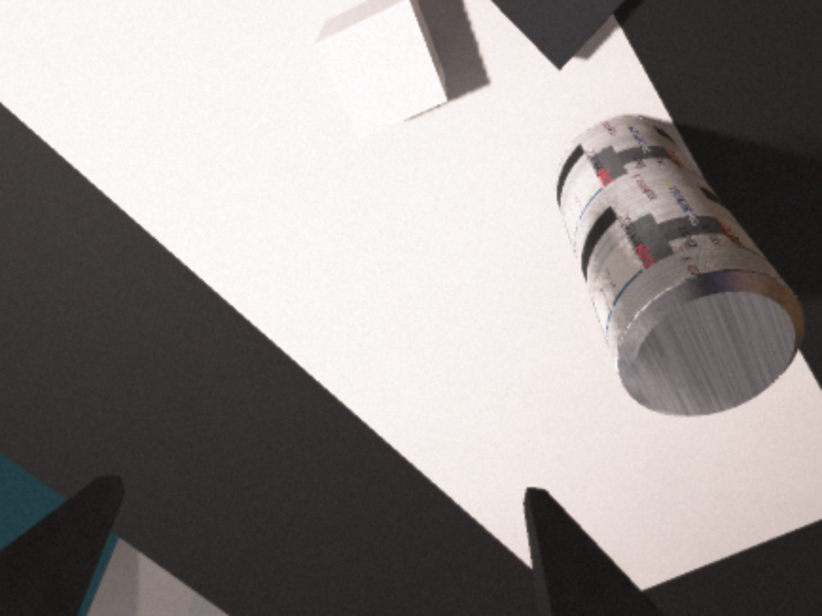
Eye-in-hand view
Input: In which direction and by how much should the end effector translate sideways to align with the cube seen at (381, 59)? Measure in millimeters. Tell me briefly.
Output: Estimate: 3 millimetres to the right.
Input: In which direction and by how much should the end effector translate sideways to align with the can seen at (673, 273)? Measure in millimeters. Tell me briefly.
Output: Estimate: 87 millimetres to the right.
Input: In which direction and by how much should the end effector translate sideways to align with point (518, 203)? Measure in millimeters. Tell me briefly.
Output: Estimate: 61 millimetres to the right.
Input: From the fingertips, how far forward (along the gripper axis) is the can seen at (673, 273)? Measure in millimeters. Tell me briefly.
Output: Still 100 millimetres.
